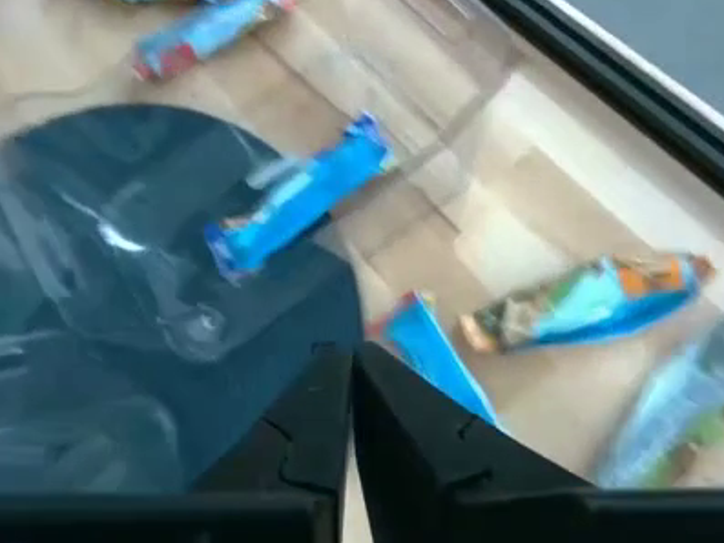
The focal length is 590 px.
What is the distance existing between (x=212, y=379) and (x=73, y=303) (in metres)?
0.115

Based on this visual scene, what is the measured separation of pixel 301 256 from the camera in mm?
373

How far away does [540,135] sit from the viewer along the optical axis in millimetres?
390

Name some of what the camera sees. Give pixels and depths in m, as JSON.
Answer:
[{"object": "blue bar", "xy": [433, 358], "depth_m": 0.322}]

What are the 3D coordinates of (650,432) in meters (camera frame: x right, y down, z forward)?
(0.140, 0.079, 0.304)

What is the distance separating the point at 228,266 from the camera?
0.358m

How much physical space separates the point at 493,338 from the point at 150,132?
0.282m

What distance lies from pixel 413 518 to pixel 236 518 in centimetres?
4.3

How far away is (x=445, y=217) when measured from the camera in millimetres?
376

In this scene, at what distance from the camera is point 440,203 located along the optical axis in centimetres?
38.0

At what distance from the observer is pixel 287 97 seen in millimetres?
423

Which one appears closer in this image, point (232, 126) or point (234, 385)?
point (234, 385)

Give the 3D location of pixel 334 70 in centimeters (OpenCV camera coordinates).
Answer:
(-2.1, -14.5, 42.7)

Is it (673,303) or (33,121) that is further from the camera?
(33,121)

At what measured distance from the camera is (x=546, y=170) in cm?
38.1

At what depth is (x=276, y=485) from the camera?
0.058m

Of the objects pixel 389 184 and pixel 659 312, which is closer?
pixel 659 312
